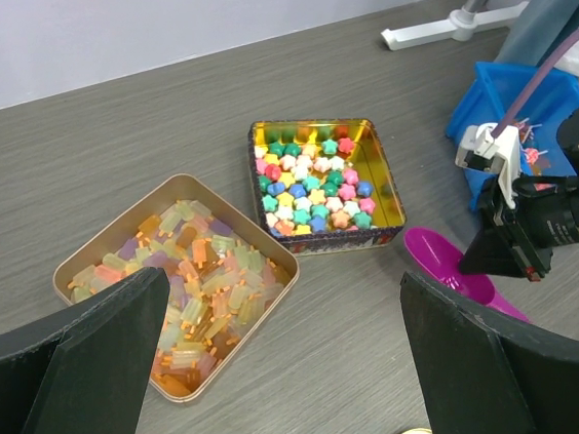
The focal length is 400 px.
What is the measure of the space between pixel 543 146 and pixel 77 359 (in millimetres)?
697

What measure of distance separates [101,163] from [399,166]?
40.8 cm

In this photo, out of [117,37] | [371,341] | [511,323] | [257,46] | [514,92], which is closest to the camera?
[511,323]

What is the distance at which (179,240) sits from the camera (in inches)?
18.50

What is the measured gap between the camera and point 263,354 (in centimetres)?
42.7

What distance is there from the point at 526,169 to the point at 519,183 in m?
0.118

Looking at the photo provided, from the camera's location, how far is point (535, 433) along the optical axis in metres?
0.067

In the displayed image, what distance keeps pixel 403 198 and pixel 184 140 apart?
314 millimetres

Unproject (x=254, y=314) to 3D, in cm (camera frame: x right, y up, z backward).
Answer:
(-3.8, -10.6, -43.6)

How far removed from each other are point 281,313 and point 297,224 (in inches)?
4.34

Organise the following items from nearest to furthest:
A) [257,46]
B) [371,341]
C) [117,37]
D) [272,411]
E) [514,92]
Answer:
[272,411] < [371,341] < [117,37] < [514,92] < [257,46]

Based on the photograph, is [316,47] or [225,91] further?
[316,47]

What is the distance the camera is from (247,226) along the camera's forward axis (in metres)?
0.451

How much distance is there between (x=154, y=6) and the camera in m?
0.541

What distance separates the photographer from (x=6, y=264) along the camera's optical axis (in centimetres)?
43.5

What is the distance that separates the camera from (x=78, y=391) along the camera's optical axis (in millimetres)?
86

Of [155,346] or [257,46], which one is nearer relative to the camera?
[155,346]

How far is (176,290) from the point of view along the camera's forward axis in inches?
17.24

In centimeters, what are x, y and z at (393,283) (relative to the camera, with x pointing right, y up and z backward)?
(12.8, -8.2, -49.2)

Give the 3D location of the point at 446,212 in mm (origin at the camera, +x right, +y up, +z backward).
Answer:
(217, 5, -558)

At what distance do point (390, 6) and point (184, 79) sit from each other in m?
0.444

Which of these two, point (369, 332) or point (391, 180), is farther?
point (391, 180)

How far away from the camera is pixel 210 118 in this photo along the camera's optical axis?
1.910 ft
